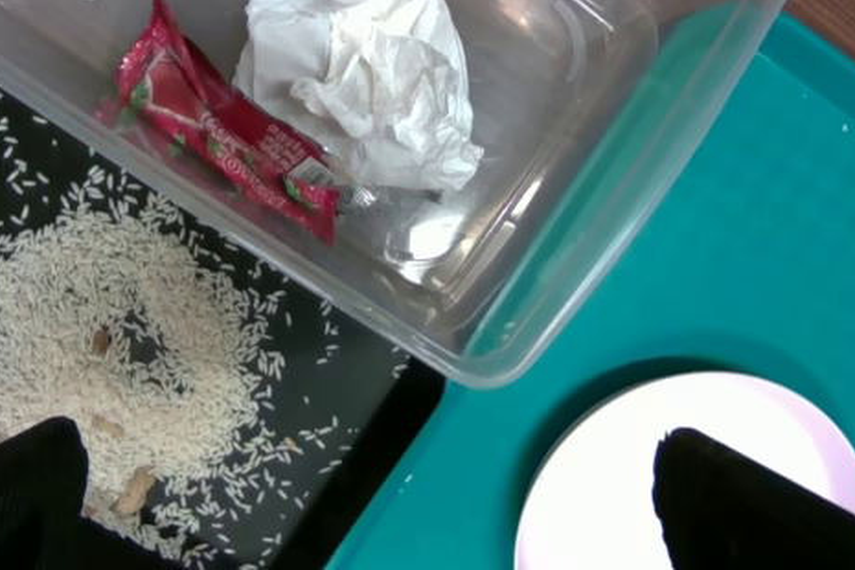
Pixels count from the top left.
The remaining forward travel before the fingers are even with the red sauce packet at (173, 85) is 183 mm.
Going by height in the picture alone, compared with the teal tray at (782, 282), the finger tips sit lower.
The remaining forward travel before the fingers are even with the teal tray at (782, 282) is 198 mm.
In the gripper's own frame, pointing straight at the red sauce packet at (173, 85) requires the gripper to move up.
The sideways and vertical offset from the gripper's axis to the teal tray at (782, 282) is 213 mm right and 83 mm down.
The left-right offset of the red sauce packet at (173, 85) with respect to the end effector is 84 mm left.
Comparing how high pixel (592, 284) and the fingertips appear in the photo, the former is higher.
